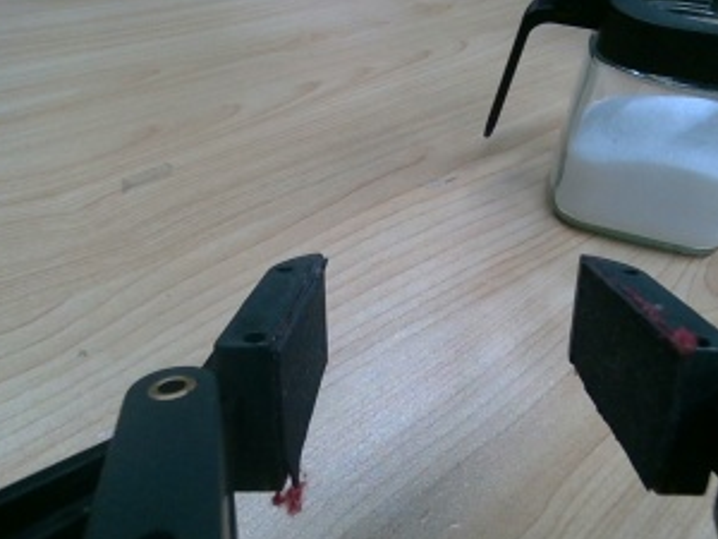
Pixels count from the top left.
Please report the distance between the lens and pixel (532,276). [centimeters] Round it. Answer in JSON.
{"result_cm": 19}
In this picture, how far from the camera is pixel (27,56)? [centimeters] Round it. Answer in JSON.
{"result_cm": 31}
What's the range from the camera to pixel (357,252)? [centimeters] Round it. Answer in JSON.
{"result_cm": 19}
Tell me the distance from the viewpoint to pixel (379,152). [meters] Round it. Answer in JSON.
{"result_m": 0.24}
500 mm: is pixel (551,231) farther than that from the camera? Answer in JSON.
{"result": false}
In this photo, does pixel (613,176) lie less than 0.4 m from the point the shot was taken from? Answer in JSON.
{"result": true}
